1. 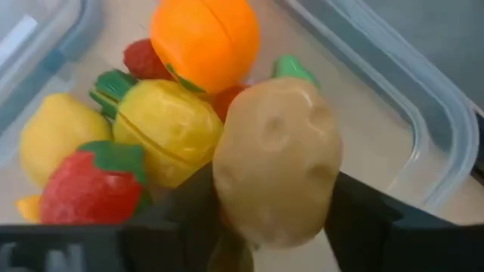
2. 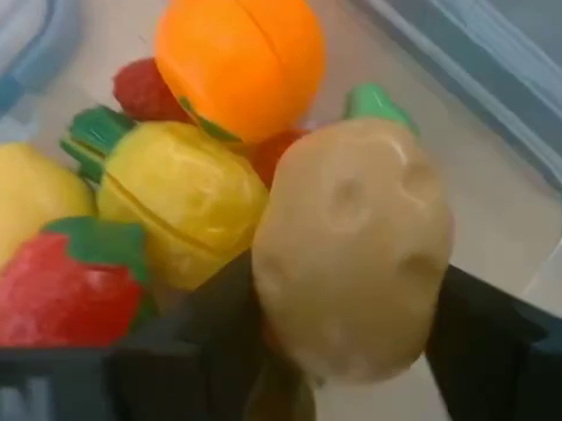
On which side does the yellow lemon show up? left
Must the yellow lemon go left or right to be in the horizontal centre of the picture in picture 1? right
